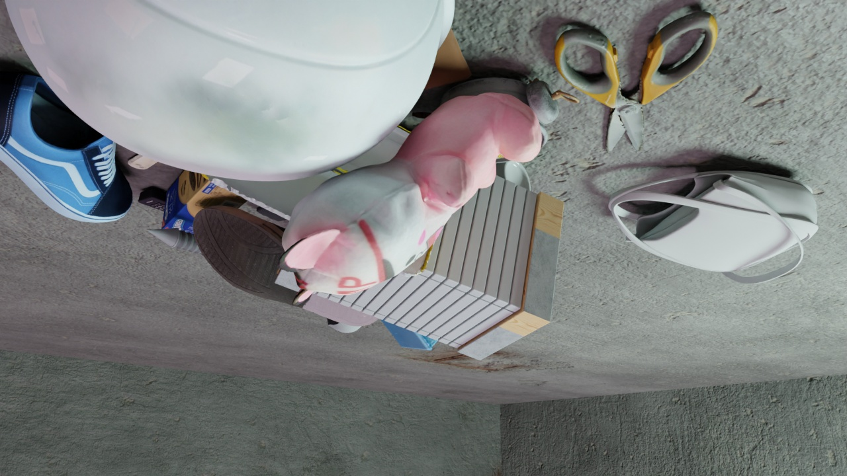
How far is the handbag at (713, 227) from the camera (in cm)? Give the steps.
Edges: (609, 200), (812, 236)
Actual size parallel to the image plane ~ 25.2 cm
Apparent size = sqrt((812 - 609)**2 + (236 - 200)**2) = 206 px
Focal length ~ 610 px
Depth = focal length * actual size / apparent size = 610 * 25.2 / 206 = 74.6 cm
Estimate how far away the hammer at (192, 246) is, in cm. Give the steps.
Edges: (158, 228), (358, 330)
Actual size parallel to the image plane ~ 30.0 cm
Apparent size = sqrt((358 - 158)**2 + (330 - 228)**2) = 225 px
Depth = focal length * actual size / apparent size = 610 * 30.0 / 225 = 81.3 cm
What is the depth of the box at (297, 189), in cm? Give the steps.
Edges: (213, 179), (428, 259)
Actual size parallel to the image plane ~ 20.0 cm
Apparent size = sqrt((428 - 213)**2 + (259 - 179)**2) = 229 px
Depth = focal length * actual size / apparent size = 610 * 20.0 / 229 = 53.3 cm
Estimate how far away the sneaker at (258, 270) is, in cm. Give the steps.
Edges: (195, 239), (375, 320)
Actual size parallel to the image plane ~ 23.7 cm
Apparent size = sqrt((375 - 195)**2 + (320 - 239)**2) = 197 px
Depth = focal length * actual size / apparent size = 610 * 23.7 / 197 = 73.4 cm
